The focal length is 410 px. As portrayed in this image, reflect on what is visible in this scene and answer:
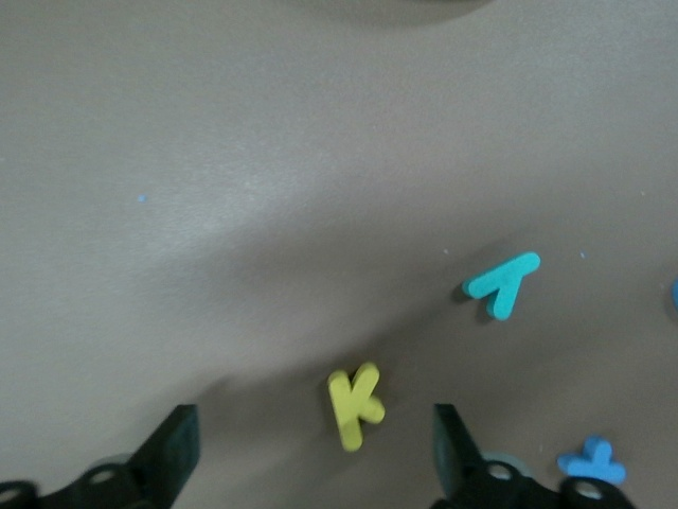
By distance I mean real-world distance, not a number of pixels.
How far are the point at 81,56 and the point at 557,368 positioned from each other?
9.76 inches

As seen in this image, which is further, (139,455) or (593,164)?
(593,164)

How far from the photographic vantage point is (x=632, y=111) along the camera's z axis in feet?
0.621

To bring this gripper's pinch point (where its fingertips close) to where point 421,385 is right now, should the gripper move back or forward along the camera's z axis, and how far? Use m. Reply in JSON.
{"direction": "forward", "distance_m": 0.022}

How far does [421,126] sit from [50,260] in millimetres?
166

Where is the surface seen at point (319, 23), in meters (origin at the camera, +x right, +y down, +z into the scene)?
(-0.010, -0.099, 0.172)

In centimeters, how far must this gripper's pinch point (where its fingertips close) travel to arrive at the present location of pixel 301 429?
2.4

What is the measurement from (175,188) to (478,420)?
0.170 meters

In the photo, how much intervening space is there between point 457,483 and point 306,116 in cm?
14.6

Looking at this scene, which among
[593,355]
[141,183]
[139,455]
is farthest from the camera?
[593,355]

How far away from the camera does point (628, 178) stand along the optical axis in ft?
0.627

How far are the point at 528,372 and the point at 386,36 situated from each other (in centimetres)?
16.5

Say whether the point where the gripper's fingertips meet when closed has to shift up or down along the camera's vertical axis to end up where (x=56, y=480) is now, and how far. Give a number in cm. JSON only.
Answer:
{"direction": "down", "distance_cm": 3.2}

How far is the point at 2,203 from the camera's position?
164 mm

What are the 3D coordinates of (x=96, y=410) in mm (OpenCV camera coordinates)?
(-104, 64, 173)

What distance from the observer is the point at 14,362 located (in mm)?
168

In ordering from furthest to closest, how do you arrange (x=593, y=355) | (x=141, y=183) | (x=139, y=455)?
(x=593, y=355)
(x=141, y=183)
(x=139, y=455)

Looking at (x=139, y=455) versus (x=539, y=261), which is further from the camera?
(x=539, y=261)

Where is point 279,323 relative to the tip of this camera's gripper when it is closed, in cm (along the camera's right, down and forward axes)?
(-1.7, -3.4, 1.4)

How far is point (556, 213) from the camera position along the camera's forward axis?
0.188 meters

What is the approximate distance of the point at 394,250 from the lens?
0.596 feet

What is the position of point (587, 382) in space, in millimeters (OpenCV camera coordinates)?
(117, 59, 195)

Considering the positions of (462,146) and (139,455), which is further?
(462,146)

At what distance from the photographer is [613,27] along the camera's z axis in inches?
7.31

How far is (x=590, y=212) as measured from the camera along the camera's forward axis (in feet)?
0.623

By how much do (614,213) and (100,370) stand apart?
24.1 centimetres

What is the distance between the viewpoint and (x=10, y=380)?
0.168m
